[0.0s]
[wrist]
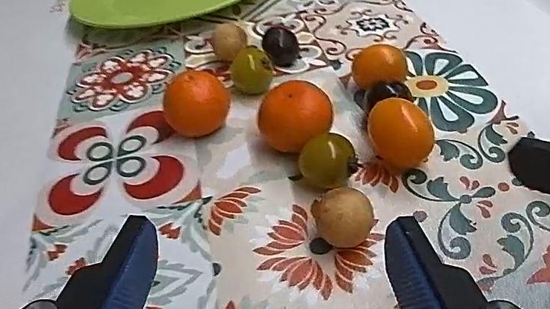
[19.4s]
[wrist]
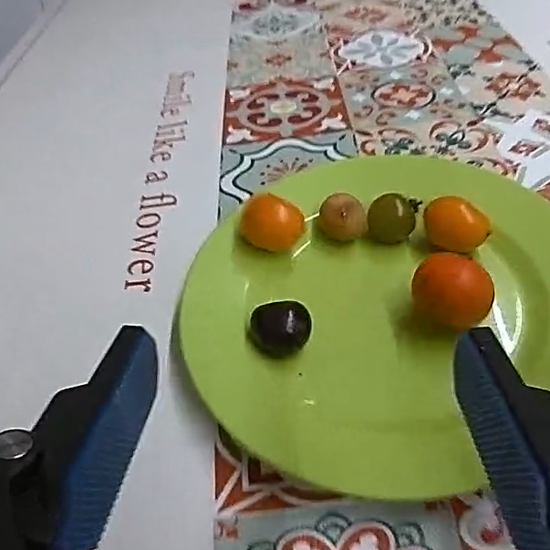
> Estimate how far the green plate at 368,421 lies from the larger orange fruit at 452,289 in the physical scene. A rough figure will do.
7 cm.
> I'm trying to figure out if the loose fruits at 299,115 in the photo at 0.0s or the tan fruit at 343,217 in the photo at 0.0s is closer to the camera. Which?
The tan fruit.
